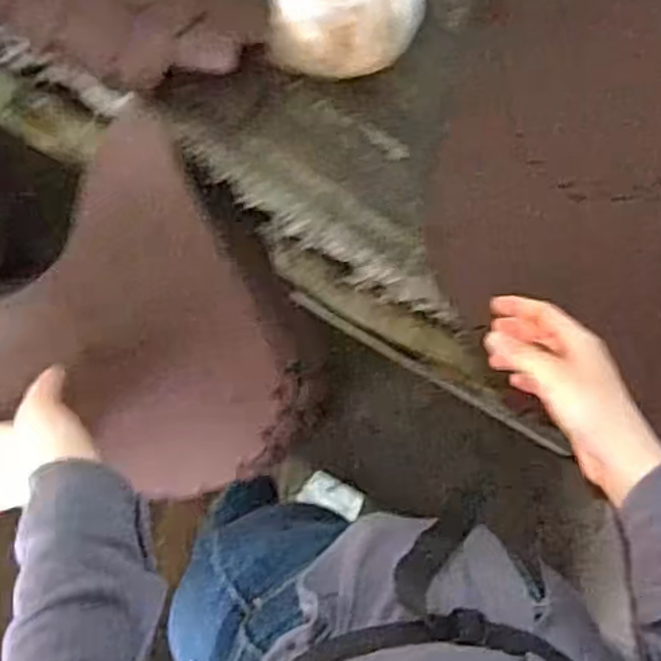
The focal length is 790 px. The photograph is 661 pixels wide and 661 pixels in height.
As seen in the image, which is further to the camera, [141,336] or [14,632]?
[141,336]

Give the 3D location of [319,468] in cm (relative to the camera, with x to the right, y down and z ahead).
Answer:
(-0.5, 11.9, 69.9)

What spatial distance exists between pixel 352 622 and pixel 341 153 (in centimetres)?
36.6

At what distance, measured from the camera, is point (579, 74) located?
0.643 metres

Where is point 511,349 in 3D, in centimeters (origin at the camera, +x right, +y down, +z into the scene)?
(12.3, 1.3, 51.7)

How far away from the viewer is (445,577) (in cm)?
46.2

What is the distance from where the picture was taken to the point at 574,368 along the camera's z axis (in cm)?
49.9

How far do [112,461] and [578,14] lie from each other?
523mm

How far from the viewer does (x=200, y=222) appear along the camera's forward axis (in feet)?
1.994

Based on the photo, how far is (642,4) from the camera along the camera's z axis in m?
0.651

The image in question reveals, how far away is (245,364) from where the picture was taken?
24.11 inches

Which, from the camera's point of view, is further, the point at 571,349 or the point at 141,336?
the point at 141,336

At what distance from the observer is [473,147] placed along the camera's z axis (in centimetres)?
65.6

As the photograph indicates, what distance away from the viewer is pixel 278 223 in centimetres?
62.2

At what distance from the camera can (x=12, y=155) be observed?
0.645 meters

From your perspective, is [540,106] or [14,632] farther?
[540,106]

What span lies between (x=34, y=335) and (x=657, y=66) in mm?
542

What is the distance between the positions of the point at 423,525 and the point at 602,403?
0.140m

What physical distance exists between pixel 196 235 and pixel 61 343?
12.7 centimetres

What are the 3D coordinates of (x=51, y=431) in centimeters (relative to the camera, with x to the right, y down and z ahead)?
(-17.3, 6.5, 54.8)

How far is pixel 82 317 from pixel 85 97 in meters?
0.161
